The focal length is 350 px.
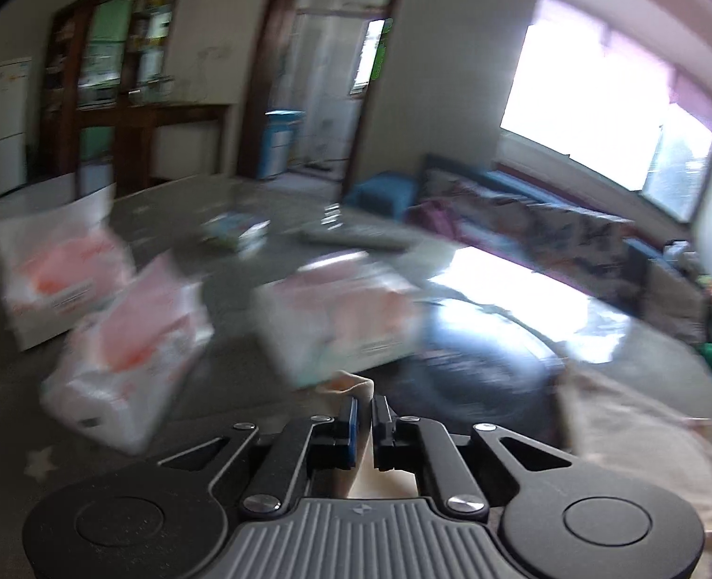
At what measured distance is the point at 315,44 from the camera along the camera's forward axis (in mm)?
3357

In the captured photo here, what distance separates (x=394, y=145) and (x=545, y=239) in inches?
39.55

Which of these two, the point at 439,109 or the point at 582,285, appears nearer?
the point at 582,285

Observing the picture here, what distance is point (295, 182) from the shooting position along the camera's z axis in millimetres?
3401

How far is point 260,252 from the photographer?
0.414 metres

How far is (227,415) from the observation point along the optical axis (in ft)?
0.675

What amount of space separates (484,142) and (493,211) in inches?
18.01

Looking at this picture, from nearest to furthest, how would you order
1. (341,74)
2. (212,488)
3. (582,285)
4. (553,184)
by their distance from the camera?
(212,488)
(582,285)
(553,184)
(341,74)

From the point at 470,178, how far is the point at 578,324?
150.7 cm

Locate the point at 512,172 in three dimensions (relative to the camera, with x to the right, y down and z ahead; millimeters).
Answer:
(990, -769, 1994)

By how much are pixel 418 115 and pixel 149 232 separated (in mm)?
1799

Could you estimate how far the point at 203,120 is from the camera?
1.909 metres

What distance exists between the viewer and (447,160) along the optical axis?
70.55 inches

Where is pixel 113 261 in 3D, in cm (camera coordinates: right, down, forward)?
(-20.5, -2.8, 24.3)

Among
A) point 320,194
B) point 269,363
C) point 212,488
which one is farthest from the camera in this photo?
point 320,194

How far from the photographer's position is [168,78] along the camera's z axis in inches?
71.54

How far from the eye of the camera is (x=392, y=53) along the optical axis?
5.515 feet

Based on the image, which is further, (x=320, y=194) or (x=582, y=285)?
(x=320, y=194)

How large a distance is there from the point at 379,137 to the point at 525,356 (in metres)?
1.847

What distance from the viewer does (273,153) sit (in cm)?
306.9

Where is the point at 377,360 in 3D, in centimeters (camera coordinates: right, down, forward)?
(1.6, 5.5, 26.8)

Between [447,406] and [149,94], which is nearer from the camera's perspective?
[447,406]

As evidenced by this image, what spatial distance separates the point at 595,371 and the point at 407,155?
5.895 ft
